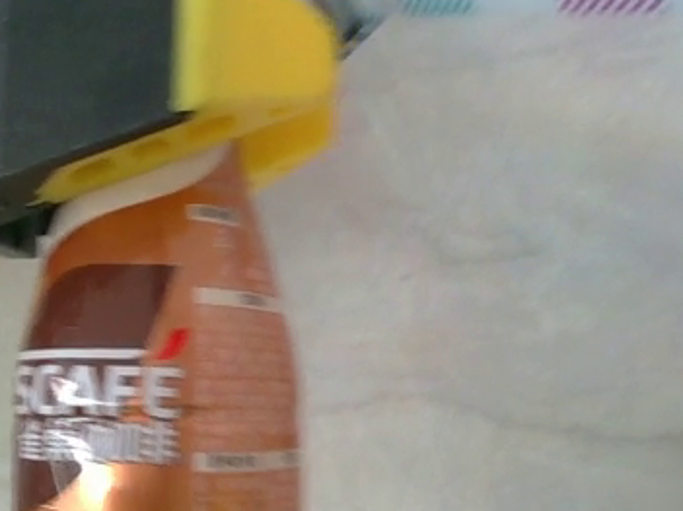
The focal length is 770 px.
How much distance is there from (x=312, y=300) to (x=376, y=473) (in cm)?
15.4

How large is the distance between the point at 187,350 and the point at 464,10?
667mm

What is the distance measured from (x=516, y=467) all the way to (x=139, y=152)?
292 mm

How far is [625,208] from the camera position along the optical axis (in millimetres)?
477

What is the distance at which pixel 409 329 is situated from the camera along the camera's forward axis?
1.549 feet

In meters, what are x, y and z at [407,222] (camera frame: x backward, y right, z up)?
(-0.547, 0.044, 0.022)

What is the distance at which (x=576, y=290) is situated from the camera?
444 millimetres

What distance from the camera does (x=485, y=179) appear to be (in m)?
0.548

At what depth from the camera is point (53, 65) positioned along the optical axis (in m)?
0.127

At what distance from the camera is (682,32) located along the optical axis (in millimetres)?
580

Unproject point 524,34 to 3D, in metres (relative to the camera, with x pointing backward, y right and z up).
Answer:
(-0.665, 0.145, 0.178)

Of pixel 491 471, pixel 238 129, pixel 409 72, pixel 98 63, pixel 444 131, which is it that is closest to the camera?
pixel 98 63

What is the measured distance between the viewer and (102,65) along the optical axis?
12.9 cm

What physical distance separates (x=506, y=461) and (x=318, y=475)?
0.102 metres

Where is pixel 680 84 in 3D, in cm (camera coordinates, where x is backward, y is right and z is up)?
(-54.0, 21.6, 10.9)

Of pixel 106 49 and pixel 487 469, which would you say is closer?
pixel 106 49

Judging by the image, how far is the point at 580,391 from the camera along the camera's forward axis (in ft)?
1.300

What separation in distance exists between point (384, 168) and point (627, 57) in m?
0.183

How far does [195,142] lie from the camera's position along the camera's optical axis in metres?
0.149

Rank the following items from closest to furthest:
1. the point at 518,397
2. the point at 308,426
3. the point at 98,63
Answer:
the point at 98,63 < the point at 518,397 < the point at 308,426

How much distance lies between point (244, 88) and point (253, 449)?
0.066m

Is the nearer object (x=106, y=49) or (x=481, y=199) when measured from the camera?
(x=106, y=49)

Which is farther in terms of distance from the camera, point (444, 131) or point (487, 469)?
point (444, 131)
